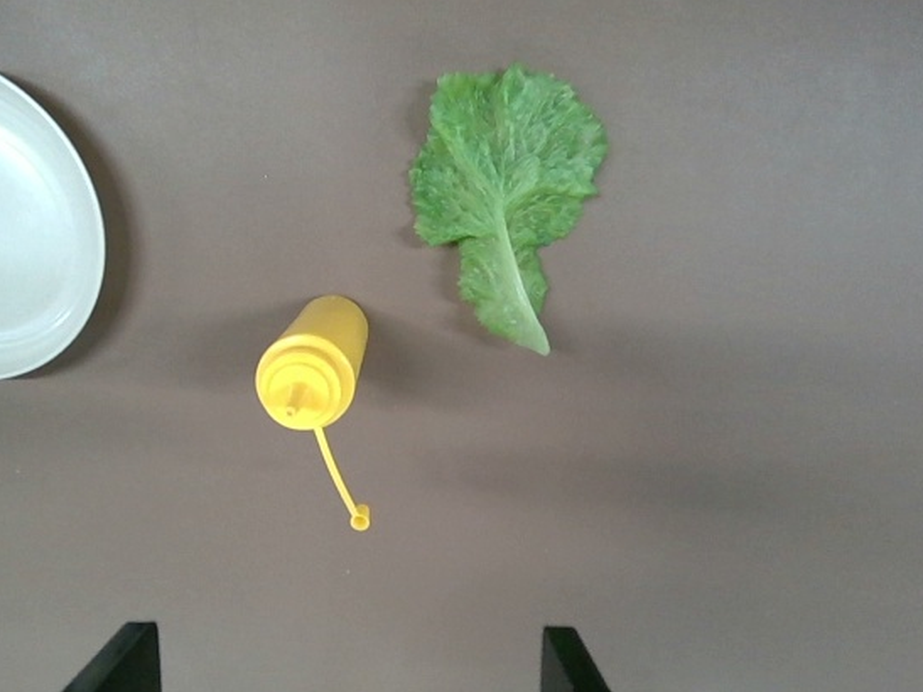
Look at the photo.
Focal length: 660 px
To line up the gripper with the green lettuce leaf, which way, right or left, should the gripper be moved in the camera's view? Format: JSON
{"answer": "right"}
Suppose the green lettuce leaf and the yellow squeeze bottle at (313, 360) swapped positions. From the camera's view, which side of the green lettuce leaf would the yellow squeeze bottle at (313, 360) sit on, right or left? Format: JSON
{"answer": "right"}
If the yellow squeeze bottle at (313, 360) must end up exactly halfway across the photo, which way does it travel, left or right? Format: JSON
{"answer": "right"}
